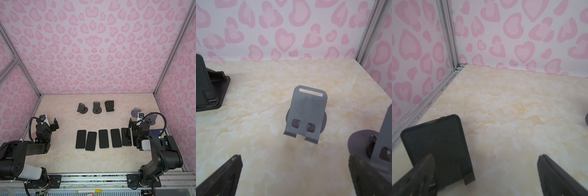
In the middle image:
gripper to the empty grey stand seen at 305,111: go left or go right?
right
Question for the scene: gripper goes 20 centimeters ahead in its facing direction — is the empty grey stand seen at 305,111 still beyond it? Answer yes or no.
no
